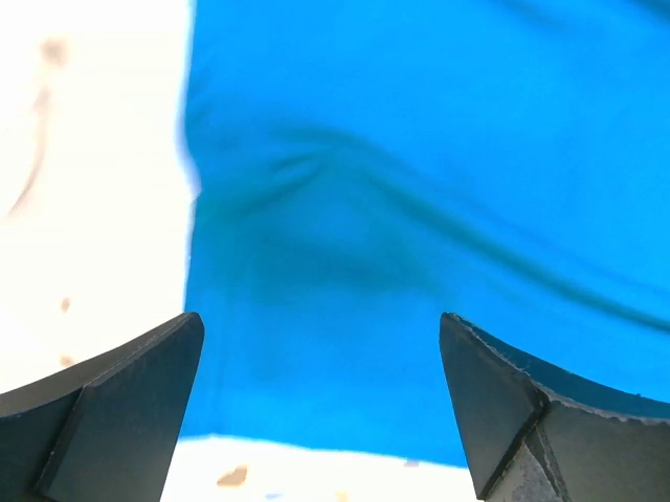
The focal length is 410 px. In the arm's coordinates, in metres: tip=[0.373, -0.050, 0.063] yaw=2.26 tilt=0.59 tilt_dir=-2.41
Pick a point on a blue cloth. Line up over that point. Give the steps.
Blue cloth: at (410, 161)
Spot straight below the gripper: (326, 280)
Error right in the image ~ 0.037 m
Error up in the image ~ 0.056 m
Image right, in the arm's axes = (cos(yaw), sin(yaw)) = (cos(2.26), sin(2.26)) = (-0.636, 0.772)
Image up, in the arm's axes = (-sin(yaw), cos(yaw)) = (-0.772, -0.636)
Move = error right * image right + error up * image up = 0.037 * (-0.636, 0.772) + 0.056 * (-0.772, -0.636) = (-0.067, -0.007) m
Target = tip + move = (0.373, -0.050) + (-0.067, -0.007) = (0.306, -0.057) m
Distance to move = sqrt((-0.067)**2 + (-0.007)**2) = 0.067 m
Lined up before the move (within 0.02 m)? 0.067 >= 0.02, so no
